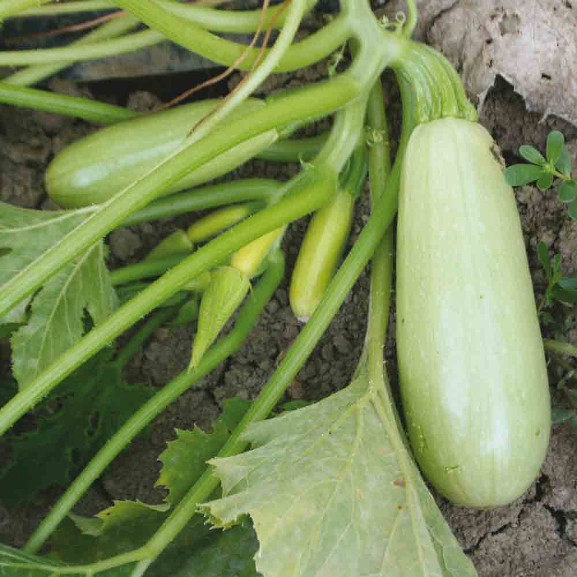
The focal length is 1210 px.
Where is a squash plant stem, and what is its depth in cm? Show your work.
Position in the image: (162, 400)
Opposite edges: (23, 548), (282, 255)
Size in the image = sqrt((282 - 23)^2 + (548 - 255)^2) = 391 px
Real size: about 21.3 cm
Distance from the camera = focal length * real size / size in the image = 1210 * 21.3 / 391 = 65.9 cm
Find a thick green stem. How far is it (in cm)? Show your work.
Position in the image: (289, 358)
Opposite edges: (154, 554), (396, 173)
Size in the image = sqrt((396 - 154)^2 + (554 - 173)^2) = 451 px
Real size: about 23.9 cm
Distance from the camera = focal length * real size / size in the image = 1210 * 23.9 / 451 = 64.1 cm
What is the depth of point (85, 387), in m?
0.711
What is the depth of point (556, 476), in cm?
69.4
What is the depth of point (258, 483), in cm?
57.5
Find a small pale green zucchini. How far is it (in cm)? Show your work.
Position in the image: (468, 320)
Opposite edges: (445, 118), (486, 505)
Size in the image = sqrt((486 - 445)^2 + (505 - 118)^2) = 389 px
Real size: about 19.9 cm
Distance from the camera = focal length * real size / size in the image = 1210 * 19.9 / 389 = 61.9 cm
